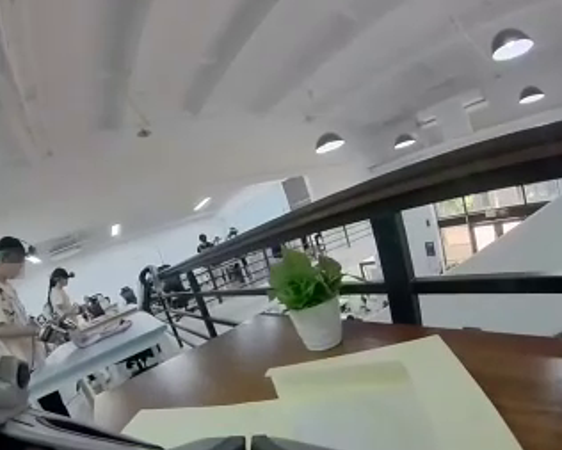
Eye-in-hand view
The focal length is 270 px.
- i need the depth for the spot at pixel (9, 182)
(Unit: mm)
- 2906 millimeters
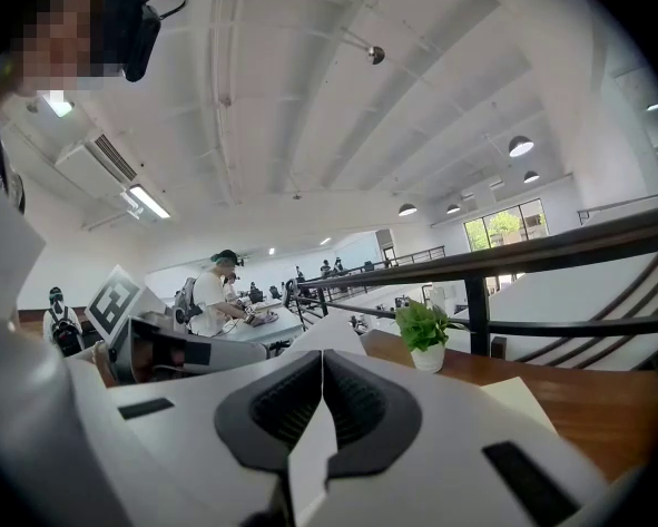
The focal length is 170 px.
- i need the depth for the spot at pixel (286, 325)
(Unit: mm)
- 1232 millimeters
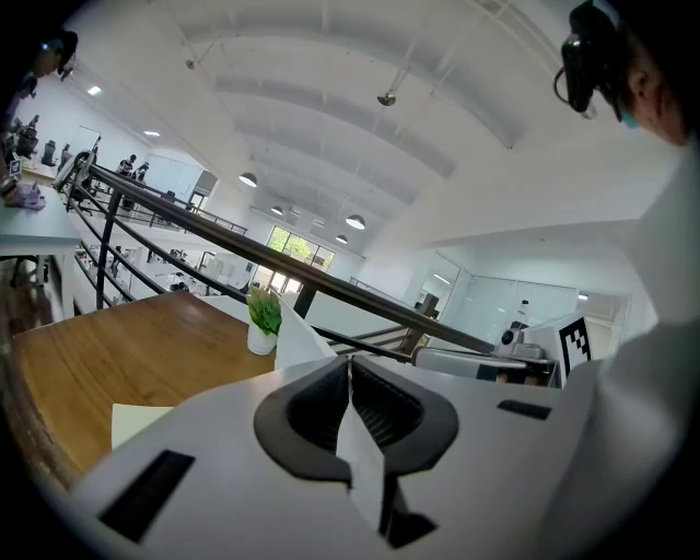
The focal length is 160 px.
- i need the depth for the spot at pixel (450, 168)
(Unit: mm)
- 2428 millimeters
